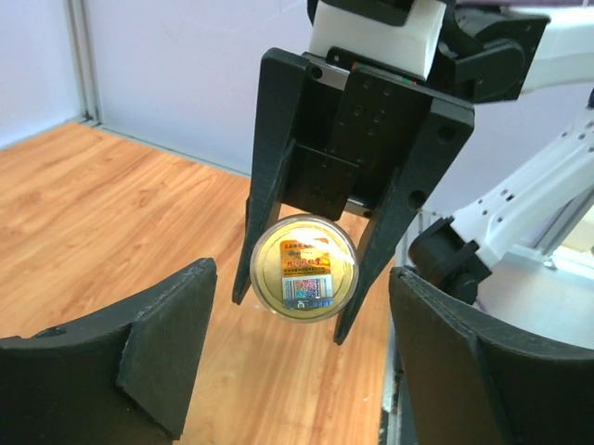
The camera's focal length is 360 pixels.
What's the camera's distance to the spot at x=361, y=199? 222 millimetres
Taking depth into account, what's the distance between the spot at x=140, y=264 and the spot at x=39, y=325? 132 millimetres
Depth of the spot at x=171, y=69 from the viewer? 733 millimetres
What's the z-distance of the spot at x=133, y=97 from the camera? 790 millimetres
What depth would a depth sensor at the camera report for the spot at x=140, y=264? 487 millimetres
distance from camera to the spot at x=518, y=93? 266 millimetres
